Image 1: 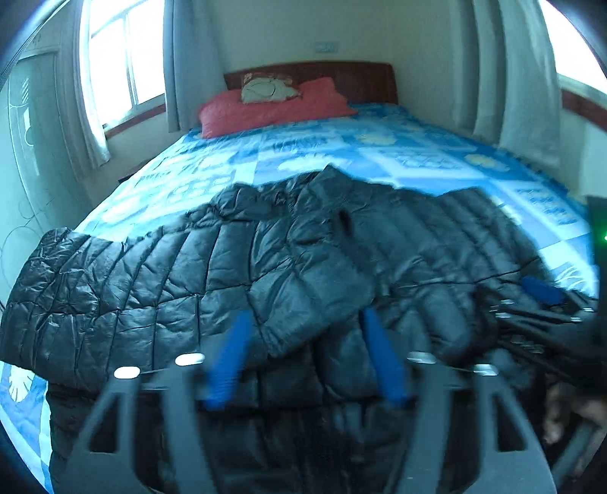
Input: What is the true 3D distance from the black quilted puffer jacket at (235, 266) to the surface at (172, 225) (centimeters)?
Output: 14.6 cm.
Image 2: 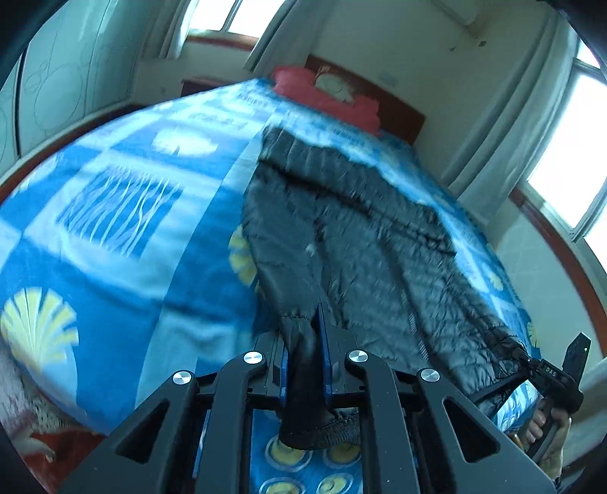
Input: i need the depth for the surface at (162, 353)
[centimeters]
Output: 15.3 cm.
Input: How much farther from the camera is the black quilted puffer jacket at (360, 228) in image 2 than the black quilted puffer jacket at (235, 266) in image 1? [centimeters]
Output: 17.8 cm.
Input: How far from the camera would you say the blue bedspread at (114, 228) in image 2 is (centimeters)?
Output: 20.0 cm.
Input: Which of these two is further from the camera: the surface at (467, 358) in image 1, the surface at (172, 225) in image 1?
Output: The surface at (172, 225) in image 1.
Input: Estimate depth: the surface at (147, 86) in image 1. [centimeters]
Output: 114.7 cm.
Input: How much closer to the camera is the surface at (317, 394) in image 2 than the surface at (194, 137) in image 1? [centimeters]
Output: 97.8 cm.
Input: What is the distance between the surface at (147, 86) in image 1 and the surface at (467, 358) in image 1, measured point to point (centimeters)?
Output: 221.2 cm.
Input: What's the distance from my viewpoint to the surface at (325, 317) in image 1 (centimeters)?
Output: 16.0 cm.
